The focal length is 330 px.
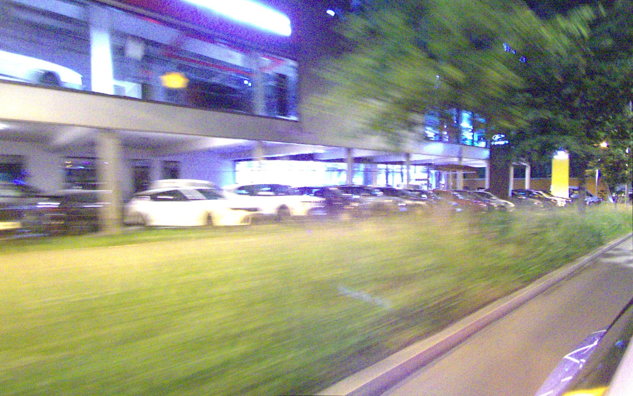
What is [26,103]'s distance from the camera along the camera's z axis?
9.47 m

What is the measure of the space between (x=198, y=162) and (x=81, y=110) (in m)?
16.2

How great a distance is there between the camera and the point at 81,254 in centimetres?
577

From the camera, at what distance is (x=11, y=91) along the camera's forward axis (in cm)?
927

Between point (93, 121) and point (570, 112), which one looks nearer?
point (93, 121)

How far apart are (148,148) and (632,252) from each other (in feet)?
84.3

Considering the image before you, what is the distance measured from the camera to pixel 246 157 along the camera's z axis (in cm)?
2623

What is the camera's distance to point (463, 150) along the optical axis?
2700 cm

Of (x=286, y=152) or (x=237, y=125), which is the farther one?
(x=286, y=152)

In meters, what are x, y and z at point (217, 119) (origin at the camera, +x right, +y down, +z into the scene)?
(-3.83, -2.89, 13.25)

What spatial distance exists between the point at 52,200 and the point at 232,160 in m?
18.3

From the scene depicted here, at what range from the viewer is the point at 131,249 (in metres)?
6.48

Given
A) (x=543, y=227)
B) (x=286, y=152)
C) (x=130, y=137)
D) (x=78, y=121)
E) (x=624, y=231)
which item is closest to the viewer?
(x=543, y=227)

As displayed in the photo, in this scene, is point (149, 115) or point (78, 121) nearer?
point (78, 121)

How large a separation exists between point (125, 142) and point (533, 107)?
2111 cm

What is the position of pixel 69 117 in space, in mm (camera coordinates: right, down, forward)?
(-7526, -2292, 10143)

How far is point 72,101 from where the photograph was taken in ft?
33.5

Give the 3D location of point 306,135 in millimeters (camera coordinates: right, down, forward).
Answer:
(-297, -2770, 16153)

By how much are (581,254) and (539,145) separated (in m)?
7.70

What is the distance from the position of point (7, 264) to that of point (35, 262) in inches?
13.4

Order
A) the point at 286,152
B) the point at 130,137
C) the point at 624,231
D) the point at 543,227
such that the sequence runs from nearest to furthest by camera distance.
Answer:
1. the point at 543,227
2. the point at 624,231
3. the point at 130,137
4. the point at 286,152

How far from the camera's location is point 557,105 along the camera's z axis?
43.5 ft

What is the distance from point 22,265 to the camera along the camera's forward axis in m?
5.04
